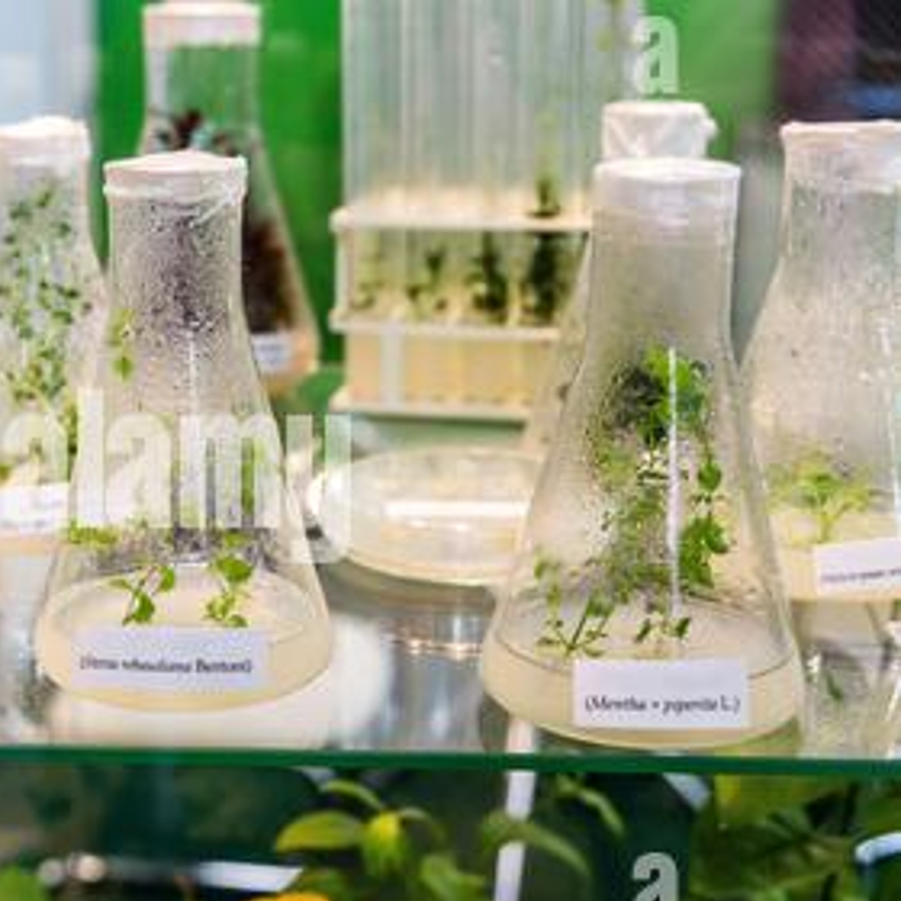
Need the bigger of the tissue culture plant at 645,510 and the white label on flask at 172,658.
The tissue culture plant.
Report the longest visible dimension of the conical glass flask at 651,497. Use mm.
Probably 147 mm.
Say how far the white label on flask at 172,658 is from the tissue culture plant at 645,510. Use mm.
approx 126 mm
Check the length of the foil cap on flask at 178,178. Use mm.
Maybe 35 mm.
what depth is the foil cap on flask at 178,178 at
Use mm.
I'd estimate 705 mm.
